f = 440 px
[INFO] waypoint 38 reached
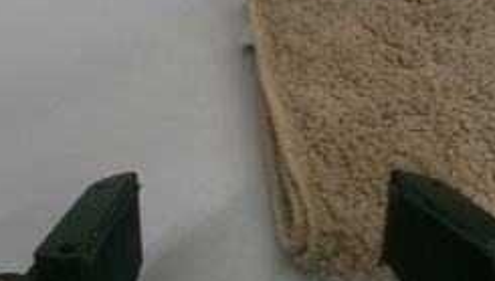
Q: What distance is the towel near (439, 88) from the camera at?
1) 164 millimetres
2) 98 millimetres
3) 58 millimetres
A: 1)
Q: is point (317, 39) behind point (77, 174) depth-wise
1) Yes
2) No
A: 1)
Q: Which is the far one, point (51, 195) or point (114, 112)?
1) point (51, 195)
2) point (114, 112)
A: 2)
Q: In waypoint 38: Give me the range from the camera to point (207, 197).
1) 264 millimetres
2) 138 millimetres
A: 2)
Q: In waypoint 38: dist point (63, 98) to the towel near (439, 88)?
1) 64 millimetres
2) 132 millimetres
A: 2)
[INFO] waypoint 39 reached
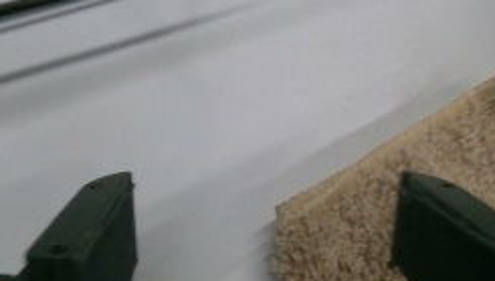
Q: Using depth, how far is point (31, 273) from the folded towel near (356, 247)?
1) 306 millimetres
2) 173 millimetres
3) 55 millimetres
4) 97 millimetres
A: 4)
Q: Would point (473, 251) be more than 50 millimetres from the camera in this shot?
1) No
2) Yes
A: 2)
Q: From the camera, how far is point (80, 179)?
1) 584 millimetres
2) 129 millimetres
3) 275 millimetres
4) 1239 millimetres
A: 2)
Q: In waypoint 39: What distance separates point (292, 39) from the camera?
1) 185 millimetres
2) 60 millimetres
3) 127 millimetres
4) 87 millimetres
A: 1)
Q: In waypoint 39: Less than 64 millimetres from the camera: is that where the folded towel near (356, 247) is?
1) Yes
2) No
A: 2)
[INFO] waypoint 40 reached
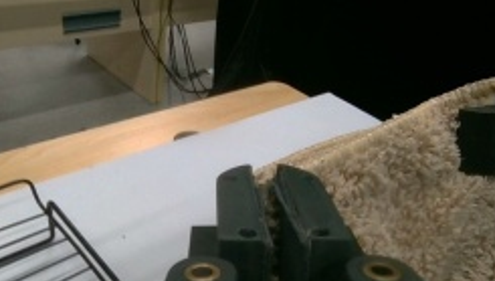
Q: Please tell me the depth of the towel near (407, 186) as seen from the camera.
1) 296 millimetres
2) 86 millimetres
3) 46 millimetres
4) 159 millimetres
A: 4)
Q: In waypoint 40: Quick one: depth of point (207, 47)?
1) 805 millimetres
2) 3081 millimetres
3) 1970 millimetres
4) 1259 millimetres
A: 3)
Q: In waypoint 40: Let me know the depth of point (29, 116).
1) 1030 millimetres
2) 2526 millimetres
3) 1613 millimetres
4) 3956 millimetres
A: 3)
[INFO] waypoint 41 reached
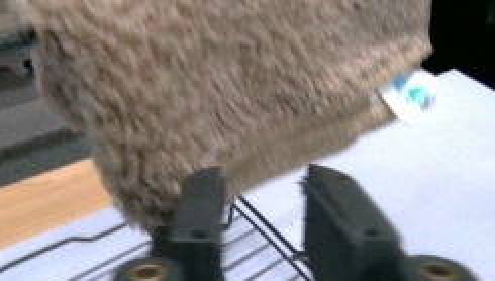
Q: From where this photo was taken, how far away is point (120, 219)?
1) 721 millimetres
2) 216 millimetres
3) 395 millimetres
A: 3)
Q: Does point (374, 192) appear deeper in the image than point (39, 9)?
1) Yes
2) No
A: 1)
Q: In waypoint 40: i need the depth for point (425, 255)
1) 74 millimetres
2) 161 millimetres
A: 2)
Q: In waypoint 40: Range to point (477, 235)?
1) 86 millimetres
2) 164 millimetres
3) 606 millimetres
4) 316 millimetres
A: 2)
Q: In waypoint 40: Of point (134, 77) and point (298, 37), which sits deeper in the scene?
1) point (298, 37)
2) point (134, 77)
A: 2)
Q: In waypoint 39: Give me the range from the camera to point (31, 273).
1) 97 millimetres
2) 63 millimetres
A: 2)
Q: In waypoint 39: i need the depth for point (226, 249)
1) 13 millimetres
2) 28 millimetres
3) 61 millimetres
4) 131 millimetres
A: 4)
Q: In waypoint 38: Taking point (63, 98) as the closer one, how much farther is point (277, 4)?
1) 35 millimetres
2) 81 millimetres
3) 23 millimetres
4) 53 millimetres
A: 3)
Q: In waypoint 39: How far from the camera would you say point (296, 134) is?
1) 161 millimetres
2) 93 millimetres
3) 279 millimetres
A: 1)
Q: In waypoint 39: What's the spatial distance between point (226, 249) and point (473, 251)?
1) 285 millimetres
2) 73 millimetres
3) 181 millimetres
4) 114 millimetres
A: 2)
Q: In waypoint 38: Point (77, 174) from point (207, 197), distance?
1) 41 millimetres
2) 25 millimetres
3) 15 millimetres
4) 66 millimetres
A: 1)
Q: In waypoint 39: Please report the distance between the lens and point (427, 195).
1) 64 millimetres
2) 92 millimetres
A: 2)
